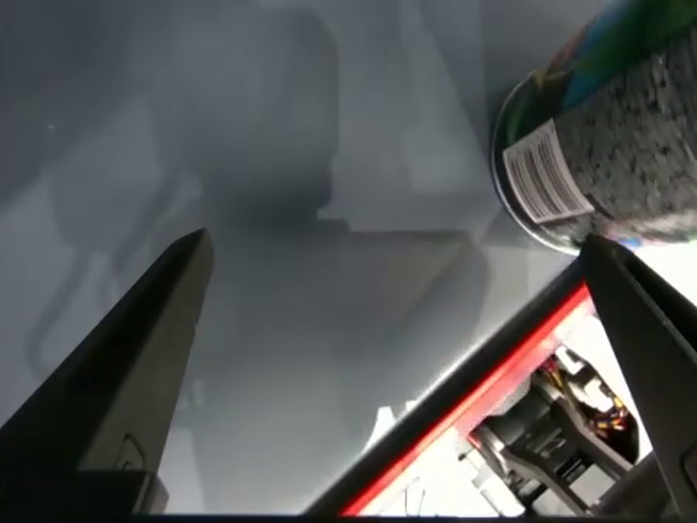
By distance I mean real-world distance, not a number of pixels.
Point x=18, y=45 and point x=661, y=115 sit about 0.186 meters from each other.
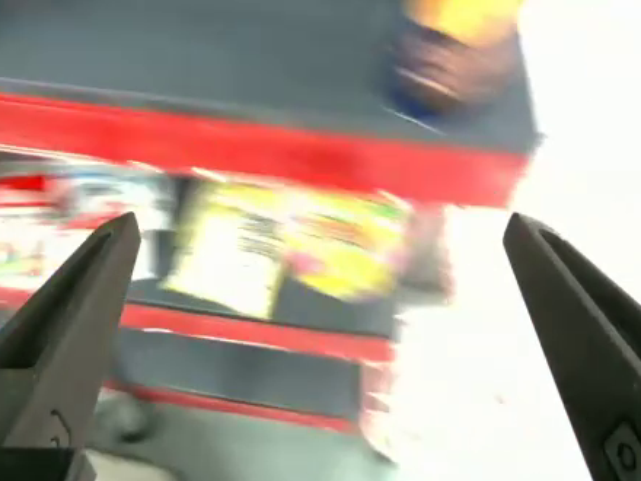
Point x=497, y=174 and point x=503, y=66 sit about 0.076 meters from each other.
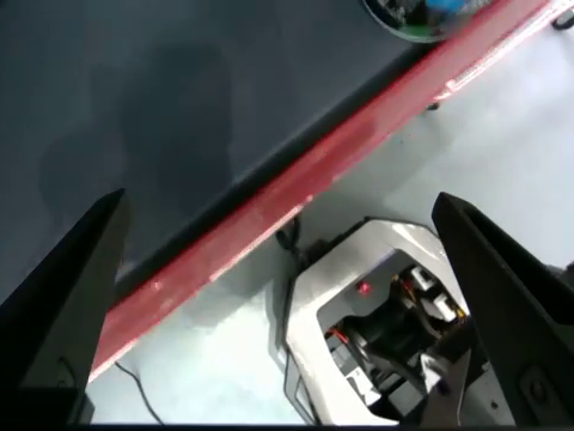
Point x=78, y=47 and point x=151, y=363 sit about 1.045 meters from each other.
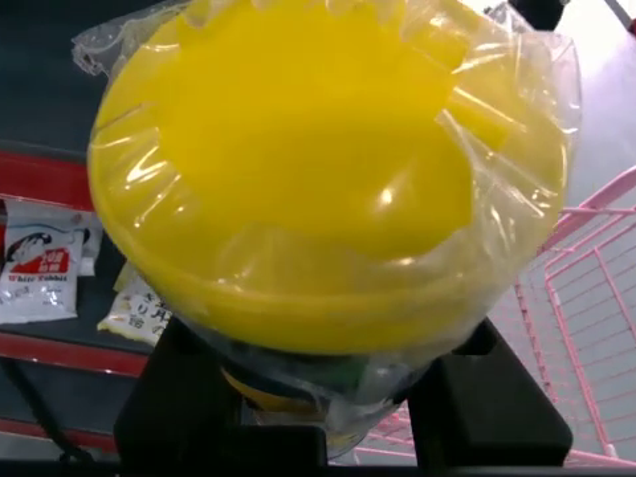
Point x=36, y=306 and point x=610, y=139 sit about 2.638 meters from each other.
